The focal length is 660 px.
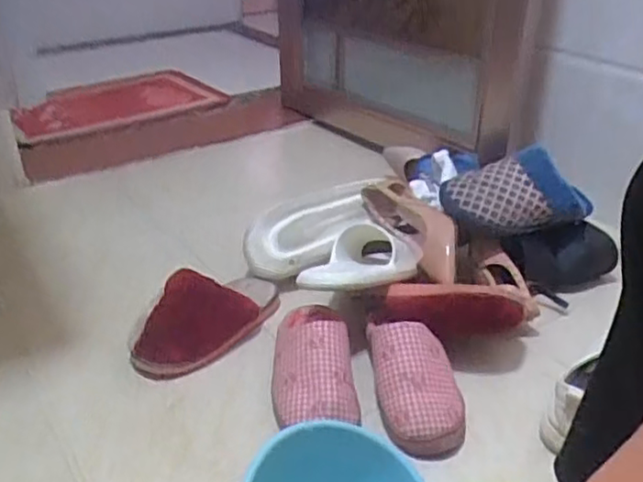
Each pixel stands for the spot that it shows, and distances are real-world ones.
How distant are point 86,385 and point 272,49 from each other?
7.208 feet

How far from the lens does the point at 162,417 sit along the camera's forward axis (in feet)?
2.662

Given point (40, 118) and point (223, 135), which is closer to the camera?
point (40, 118)

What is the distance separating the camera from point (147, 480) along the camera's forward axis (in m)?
0.726

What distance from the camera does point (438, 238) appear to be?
1020mm

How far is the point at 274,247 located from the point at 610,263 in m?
0.550

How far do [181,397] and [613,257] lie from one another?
0.722 meters

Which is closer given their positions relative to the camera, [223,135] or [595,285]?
[595,285]

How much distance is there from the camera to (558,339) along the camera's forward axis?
3.088 feet

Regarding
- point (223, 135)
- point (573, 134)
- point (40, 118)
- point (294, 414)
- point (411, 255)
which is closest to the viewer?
point (294, 414)

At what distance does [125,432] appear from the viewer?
2.570 ft

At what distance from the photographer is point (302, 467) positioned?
0.622 meters

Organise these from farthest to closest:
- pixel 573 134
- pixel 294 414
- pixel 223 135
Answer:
pixel 223 135 > pixel 573 134 > pixel 294 414

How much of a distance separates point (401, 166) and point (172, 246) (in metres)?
0.505

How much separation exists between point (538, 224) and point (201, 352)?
0.541 metres

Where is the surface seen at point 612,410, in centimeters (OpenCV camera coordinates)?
(21.1, 12.3, 47.6)

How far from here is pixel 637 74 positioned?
45.73 inches

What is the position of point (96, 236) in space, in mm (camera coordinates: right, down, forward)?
(-409, -8, 1192)

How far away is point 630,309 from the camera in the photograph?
0.448 metres

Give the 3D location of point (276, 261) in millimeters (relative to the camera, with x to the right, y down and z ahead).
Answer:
(-72, 33, 1047)

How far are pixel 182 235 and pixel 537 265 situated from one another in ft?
2.142

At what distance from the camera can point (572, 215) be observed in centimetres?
104.2

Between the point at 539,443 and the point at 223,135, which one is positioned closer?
the point at 539,443
